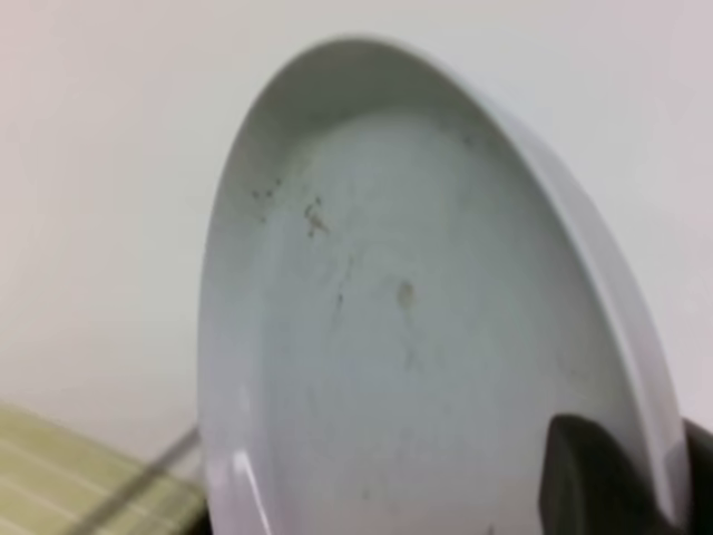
What's the as-the-crow-flies distance from the surface at [636, 36] to the surface at [224, 69] (centimetres)?

~27.5cm

What's the as-the-crow-flies distance from the surface at [203, 106] to the surface at [599, 148] (centimetres)?

~27.8cm

What's the as-the-crow-flies distance from the surface at [154, 406] to the surface at [164, 27] (centimetres)?

~35.7cm

Along the viewing direction, how far away is the surface at [164, 27] (centimetres)?

~49.4cm

